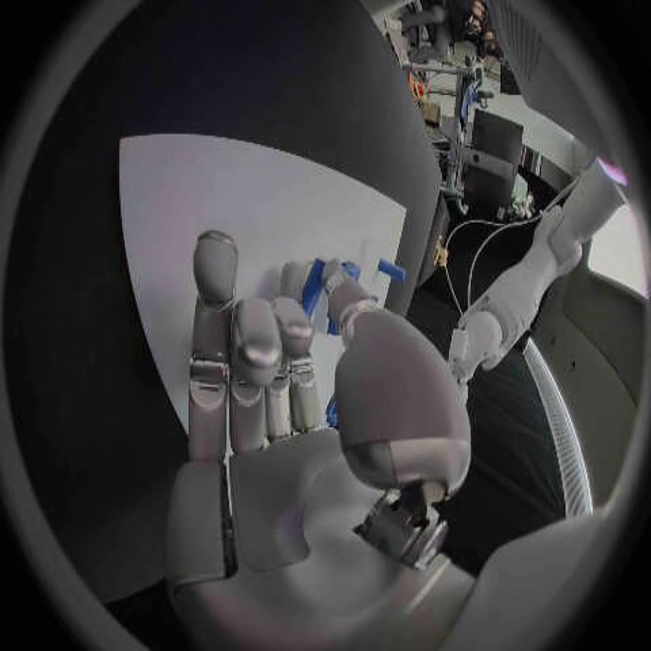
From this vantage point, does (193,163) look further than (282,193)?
No

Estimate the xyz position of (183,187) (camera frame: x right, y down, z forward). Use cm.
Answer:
(-7.1, -5.7, 6.9)

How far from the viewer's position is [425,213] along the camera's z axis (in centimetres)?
43.1

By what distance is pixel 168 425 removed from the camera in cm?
10.4

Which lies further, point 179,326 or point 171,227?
point 179,326

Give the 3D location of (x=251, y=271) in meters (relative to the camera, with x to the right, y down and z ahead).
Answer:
(-0.049, -0.030, 0.123)

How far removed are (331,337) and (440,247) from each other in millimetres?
1753

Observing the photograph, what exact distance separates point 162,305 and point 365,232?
0.708ft

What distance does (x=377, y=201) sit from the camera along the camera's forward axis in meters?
0.213

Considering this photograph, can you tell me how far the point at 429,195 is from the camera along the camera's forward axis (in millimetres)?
413

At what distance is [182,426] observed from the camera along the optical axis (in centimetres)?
11.4

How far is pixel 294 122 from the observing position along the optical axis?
0.099 m

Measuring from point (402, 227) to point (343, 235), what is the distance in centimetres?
19.8

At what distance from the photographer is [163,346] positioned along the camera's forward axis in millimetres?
88

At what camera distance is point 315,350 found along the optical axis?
219 millimetres

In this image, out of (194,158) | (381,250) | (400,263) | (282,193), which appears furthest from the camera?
(400,263)

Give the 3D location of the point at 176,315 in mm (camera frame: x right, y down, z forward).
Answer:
(-87, -4, 90)

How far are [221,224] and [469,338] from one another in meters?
0.430

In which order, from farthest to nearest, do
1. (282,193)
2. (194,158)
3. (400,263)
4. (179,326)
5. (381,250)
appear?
(400,263) > (381,250) > (282,193) > (179,326) > (194,158)

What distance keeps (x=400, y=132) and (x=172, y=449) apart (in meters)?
0.409

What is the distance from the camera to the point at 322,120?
0.112 m

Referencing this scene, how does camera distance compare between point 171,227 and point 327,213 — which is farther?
point 327,213
